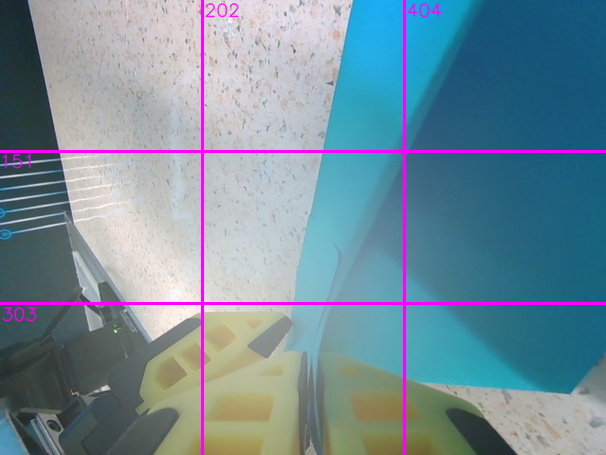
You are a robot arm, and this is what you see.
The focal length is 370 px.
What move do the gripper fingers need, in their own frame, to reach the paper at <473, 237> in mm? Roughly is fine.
42 millimetres right, then 29 millimetres up, then 17 millimetres forward.
